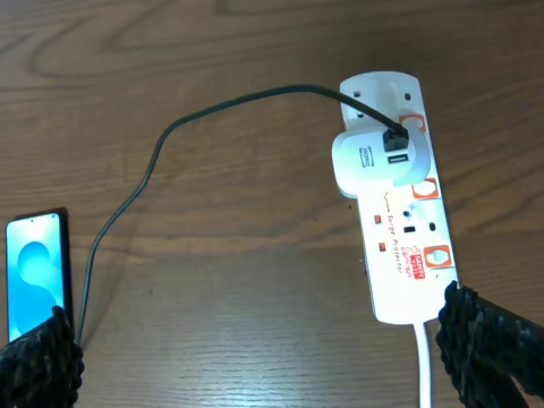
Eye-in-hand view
Which is further into the scene, the point at x=441, y=136 or the white adapter near x=368, y=159?

the point at x=441, y=136

The point at x=243, y=256 is how far from the camera? A rough figure will do. Don't use digits.

thirty-four centimetres

Please tell me the depth of the point at x=249, y=68 as seen from the camera. A rough figure will do. Don't use digits.

thirty-seven centimetres

Guess how far the point at x=485, y=230 is from the lens. A rough figure will do. Don't use digits.

thirty-one centimetres

In three-dimensional space, how far apart are the white adapter near x=368, y=159 and the point at x=485, y=230? A rough figure will do. Don't use digits.

twelve centimetres

